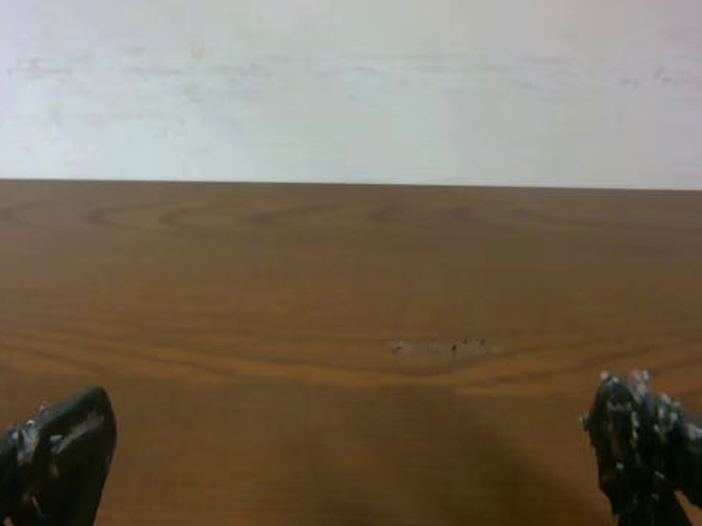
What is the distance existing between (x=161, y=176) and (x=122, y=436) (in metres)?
0.414

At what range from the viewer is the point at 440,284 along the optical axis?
425mm

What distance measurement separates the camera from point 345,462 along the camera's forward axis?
27.3 centimetres

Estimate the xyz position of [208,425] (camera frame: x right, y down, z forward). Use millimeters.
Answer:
(-89, 102, 295)

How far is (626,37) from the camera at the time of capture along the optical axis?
1.685ft

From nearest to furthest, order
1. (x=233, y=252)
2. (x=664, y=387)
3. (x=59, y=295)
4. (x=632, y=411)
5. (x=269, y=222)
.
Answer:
1. (x=632, y=411)
2. (x=664, y=387)
3. (x=59, y=295)
4. (x=233, y=252)
5. (x=269, y=222)

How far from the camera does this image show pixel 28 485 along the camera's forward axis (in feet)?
0.227

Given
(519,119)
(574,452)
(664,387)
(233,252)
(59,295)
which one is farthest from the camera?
(519,119)

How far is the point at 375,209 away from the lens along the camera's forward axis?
0.548m

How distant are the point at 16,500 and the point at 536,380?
1.034 ft

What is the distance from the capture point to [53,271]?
0.443 meters

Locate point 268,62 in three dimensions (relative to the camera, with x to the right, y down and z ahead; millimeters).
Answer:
(-96, -232, 543)

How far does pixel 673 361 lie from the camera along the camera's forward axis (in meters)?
0.341

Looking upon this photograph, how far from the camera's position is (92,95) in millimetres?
573

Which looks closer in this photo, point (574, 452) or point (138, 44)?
point (574, 452)

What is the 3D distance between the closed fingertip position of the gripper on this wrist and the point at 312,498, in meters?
0.185

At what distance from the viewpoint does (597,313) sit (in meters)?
0.388

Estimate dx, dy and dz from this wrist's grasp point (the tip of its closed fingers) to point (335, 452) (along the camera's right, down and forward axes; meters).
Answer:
(-0.007, 0.077, 0.184)

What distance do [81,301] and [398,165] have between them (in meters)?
0.384

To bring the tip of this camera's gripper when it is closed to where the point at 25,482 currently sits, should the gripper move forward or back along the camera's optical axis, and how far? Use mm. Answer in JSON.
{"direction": "back", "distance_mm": 27}

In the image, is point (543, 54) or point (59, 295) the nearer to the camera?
point (59, 295)

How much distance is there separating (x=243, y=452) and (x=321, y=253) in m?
0.229

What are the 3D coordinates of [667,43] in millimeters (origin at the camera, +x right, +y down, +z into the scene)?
(343, -239, 515)

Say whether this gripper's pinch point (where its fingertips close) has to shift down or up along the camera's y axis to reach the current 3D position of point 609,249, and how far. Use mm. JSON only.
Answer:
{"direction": "up", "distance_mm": 48}

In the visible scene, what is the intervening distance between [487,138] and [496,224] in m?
0.122

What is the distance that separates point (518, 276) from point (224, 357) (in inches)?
10.45

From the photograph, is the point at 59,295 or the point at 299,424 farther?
the point at 59,295
